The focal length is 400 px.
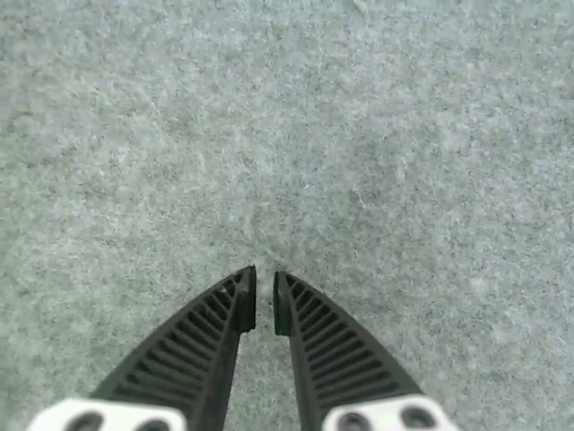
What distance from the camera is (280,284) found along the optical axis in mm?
129

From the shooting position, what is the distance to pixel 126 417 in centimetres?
7.0

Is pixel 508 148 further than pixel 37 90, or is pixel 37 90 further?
pixel 508 148

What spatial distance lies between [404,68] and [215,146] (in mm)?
123

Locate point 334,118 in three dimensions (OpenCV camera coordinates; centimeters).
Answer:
(2.1, -5.4, 22.4)

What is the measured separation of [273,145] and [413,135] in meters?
0.08

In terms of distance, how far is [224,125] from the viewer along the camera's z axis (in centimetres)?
21.2

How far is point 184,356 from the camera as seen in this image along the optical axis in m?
0.09

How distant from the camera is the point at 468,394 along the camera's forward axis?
0.19 meters

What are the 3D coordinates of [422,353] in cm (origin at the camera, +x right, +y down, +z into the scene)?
(6.0, 6.5, 19.3)

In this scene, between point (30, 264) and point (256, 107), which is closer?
point (30, 264)

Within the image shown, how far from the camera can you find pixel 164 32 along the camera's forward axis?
222 millimetres

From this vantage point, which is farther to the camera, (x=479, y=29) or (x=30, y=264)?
(x=479, y=29)

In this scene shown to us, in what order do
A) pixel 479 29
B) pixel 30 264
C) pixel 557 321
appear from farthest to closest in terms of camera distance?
pixel 479 29 → pixel 557 321 → pixel 30 264

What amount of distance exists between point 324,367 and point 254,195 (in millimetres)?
124

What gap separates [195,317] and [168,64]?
158mm

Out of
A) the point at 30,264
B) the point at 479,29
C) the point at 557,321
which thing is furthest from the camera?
the point at 479,29

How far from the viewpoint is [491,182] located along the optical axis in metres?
0.23

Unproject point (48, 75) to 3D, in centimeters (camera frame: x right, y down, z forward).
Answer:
(-12.4, -7.0, 20.3)

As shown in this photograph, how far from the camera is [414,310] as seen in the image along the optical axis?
0.20m

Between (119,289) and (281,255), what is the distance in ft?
0.24

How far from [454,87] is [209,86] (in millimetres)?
144

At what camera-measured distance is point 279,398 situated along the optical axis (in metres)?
0.18
